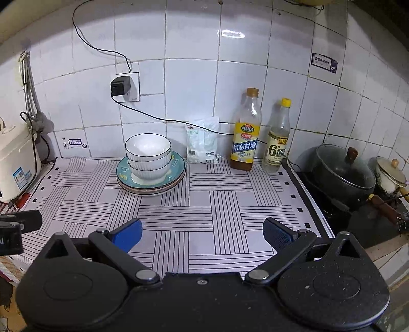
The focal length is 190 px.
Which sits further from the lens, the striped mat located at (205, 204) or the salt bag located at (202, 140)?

The salt bag

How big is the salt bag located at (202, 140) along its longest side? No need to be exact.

13 cm

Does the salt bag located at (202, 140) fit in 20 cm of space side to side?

Yes

